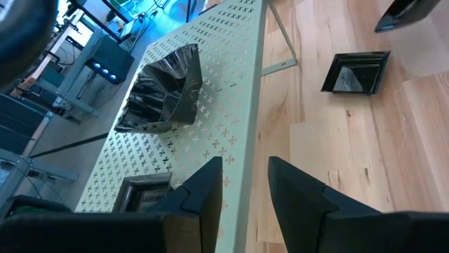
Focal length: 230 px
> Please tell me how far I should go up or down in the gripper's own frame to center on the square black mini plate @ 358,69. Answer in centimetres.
up 2.9 centimetres
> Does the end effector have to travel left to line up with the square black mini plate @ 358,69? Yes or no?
no
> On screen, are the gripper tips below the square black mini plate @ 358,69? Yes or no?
yes
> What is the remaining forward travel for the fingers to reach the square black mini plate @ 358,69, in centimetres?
approximately 19.4 centimetres
